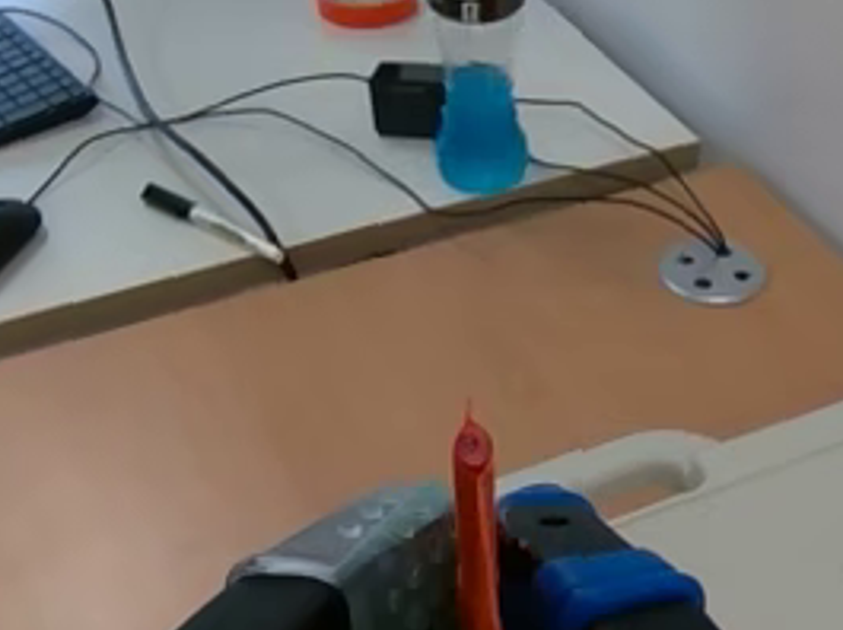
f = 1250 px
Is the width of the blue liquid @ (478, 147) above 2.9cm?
yes

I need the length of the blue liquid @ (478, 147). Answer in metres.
Somewhere around 0.089m.

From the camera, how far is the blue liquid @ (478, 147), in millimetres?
Estimated at 913mm.

